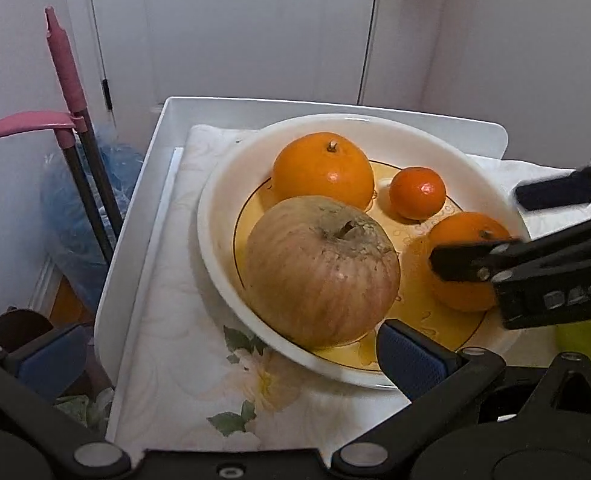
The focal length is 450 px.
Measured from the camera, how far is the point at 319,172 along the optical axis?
24.7 cm

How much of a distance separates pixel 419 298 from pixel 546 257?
4.53 inches

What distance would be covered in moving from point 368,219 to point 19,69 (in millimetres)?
947

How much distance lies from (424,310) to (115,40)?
1.194m

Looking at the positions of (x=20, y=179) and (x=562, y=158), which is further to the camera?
(x=20, y=179)

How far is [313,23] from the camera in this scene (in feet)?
3.647

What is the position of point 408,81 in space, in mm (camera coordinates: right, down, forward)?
(349, -467, 1266)

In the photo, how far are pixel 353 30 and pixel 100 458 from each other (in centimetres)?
124.5

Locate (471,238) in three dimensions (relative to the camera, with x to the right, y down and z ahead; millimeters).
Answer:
(94, 0, 227)

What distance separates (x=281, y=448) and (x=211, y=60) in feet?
3.883

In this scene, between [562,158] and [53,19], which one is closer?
[53,19]

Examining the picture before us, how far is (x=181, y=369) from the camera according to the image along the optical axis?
0.209 m

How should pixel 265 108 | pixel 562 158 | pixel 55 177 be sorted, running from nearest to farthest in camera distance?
1. pixel 265 108
2. pixel 562 158
3. pixel 55 177

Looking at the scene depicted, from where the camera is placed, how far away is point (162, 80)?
1.225m

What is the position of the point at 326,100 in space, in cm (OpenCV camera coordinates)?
(10.0, -41.6, 130.9)

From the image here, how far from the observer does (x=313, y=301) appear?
7.18 inches

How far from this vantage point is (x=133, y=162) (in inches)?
33.34

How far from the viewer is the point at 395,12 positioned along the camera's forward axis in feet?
3.562

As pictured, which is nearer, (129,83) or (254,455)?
(254,455)

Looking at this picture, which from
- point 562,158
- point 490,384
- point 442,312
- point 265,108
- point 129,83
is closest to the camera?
point 490,384

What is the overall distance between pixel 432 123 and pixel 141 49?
3.513 ft

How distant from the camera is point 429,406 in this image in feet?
0.254

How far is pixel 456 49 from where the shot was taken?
40.70 inches
